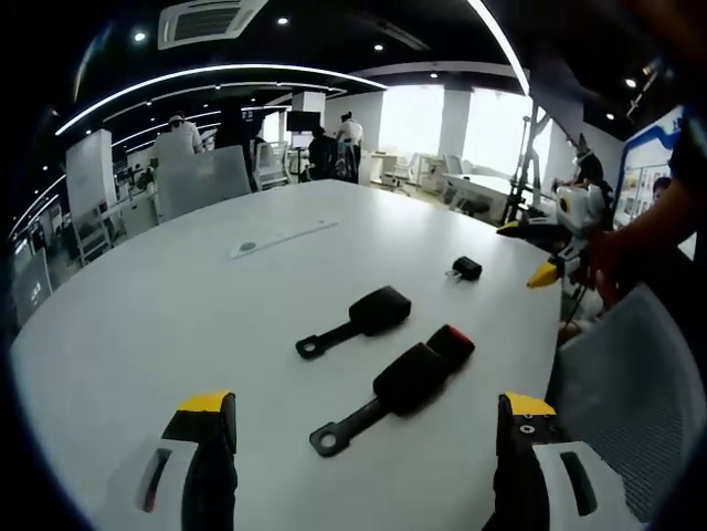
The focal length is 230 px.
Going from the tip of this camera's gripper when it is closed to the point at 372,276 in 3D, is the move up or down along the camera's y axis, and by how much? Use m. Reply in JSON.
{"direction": "up", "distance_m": 0.069}

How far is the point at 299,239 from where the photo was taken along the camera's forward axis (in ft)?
1.708

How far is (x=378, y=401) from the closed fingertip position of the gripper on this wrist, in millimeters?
116

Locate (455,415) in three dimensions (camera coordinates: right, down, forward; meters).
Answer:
(0.096, 0.140, 0.203)

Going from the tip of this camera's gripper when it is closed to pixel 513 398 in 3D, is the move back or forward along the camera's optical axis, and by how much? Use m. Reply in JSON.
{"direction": "back", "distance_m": 0.031}

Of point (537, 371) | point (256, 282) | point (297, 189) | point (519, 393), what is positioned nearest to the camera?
point (519, 393)

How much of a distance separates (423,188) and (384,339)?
14.623 feet

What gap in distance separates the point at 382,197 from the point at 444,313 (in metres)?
0.668

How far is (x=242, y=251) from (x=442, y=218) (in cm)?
60.1

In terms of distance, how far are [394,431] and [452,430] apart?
0.059m

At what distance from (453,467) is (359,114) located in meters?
6.330

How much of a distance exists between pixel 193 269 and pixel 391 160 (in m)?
4.453

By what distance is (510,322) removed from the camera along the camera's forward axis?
323 mm

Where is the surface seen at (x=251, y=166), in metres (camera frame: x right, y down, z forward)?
(-1.127, -1.152, 1.932)

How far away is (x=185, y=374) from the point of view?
8.27 inches

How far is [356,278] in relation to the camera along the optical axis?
0.401m

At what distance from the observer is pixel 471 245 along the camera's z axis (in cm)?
55.9

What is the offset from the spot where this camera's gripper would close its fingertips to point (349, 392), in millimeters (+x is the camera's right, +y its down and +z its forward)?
(-19, 57, 112)

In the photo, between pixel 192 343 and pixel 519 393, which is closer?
pixel 519 393

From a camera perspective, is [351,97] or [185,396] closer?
[185,396]

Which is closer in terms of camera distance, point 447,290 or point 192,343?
point 192,343

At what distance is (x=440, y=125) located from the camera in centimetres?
380.6

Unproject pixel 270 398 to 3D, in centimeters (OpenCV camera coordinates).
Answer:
(-9.9, 12.2, 20.9)

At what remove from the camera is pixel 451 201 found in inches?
81.52

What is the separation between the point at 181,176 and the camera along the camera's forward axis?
72.0cm

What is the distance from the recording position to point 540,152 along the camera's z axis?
2693 mm

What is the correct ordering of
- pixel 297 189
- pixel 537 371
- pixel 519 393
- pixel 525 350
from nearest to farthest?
1. pixel 519 393
2. pixel 537 371
3. pixel 525 350
4. pixel 297 189
